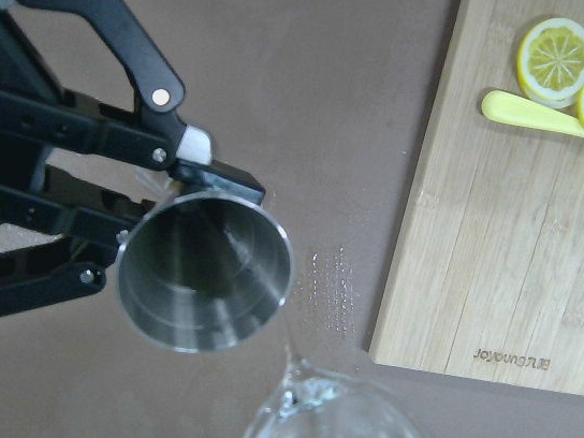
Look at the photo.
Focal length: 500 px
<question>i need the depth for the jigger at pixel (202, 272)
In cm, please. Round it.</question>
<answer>21 cm</answer>
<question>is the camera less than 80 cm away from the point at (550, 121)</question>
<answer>Yes</answer>
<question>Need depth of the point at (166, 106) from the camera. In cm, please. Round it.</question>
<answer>16 cm</answer>
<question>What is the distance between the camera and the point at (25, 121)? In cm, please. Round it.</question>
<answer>14 cm</answer>
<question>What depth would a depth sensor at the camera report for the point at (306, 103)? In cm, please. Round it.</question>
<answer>38 cm</answer>
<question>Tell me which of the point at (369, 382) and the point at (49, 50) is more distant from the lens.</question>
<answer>The point at (369, 382)</answer>
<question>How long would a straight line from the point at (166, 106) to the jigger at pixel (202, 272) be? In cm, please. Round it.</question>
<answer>8 cm</answer>
